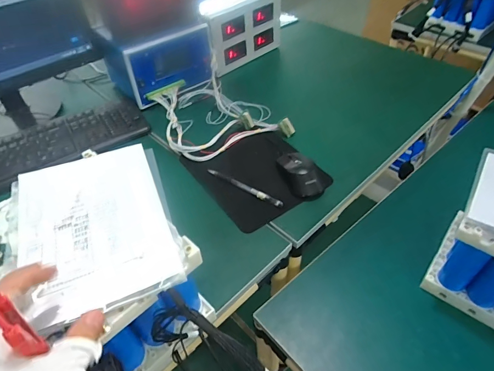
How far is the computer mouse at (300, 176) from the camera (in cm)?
61.6
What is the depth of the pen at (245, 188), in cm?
61.6
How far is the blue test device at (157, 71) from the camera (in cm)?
81.3
